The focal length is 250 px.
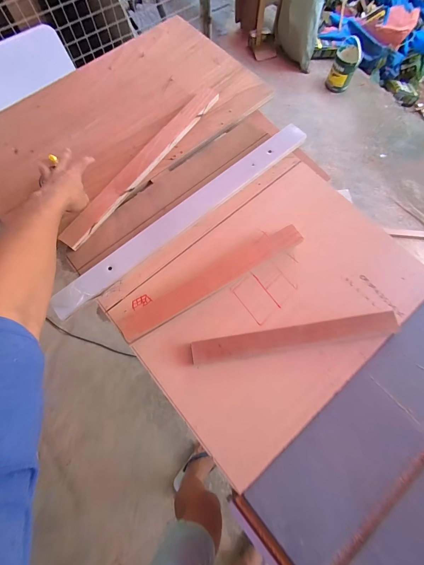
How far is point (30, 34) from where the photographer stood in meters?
1.139

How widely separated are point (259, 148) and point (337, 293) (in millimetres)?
383

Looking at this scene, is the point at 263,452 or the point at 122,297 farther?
the point at 122,297

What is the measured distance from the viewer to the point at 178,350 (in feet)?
1.564

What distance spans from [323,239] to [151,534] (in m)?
1.297

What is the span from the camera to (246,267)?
0.497 m

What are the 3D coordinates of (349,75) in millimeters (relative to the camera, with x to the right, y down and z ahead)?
(1039, -1565, 1916)

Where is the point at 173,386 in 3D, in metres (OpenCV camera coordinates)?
(-0.072, 0.193, 0.468)

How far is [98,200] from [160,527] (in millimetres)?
1265

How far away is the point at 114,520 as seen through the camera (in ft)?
3.390

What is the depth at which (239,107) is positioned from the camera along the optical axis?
0.684 m

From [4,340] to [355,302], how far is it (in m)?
0.557

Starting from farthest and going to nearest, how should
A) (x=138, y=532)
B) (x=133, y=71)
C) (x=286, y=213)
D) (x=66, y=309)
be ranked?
(x=138, y=532) → (x=133, y=71) → (x=286, y=213) → (x=66, y=309)

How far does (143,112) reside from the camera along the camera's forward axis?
0.688m

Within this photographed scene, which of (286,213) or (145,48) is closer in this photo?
(286,213)

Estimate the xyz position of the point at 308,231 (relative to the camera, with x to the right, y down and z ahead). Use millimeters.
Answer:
(209, -111, 549)

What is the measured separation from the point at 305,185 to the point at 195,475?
113.0 cm

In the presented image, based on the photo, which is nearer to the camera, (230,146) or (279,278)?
(279,278)

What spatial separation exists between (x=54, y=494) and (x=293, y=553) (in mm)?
1093

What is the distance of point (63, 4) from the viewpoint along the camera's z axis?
1.124 metres

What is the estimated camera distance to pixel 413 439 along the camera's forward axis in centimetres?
44.6

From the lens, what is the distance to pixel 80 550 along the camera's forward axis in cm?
98.2

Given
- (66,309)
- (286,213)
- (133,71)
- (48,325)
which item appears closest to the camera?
(66,309)
